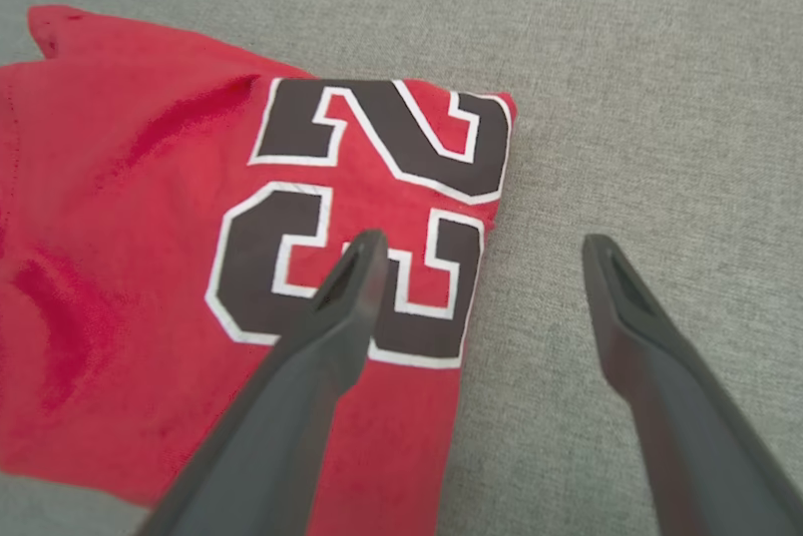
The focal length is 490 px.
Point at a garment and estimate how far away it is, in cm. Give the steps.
Pixel: (127, 242)
Edge pixels: (118, 497), (209, 38)
Apparent size = √((209 − 118)² + (497 − 38)²) = 468 px
Real size ≈ 15.9 cm
Depth = focal length × real size ÷ apparent size = 490 × 15.9 ÷ 468 = 16.6 cm
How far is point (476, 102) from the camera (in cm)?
15.4
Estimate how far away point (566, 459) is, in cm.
14.8
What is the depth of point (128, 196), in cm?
16.2
